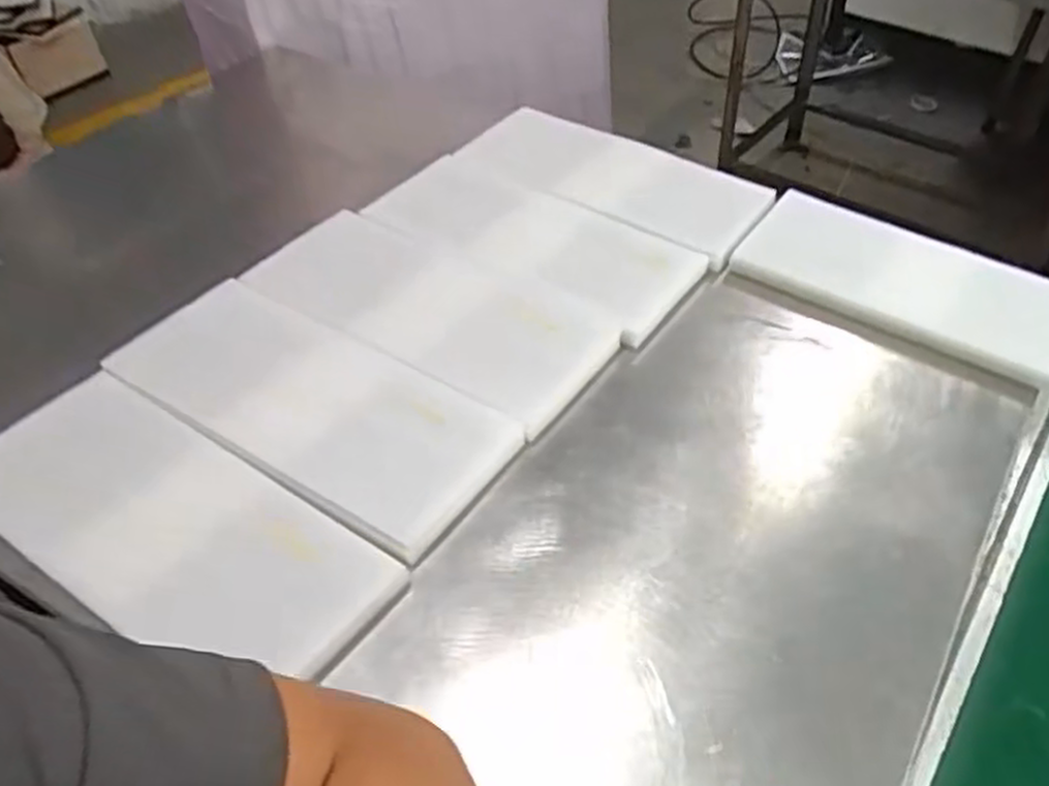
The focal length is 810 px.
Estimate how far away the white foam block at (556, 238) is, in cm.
92.3
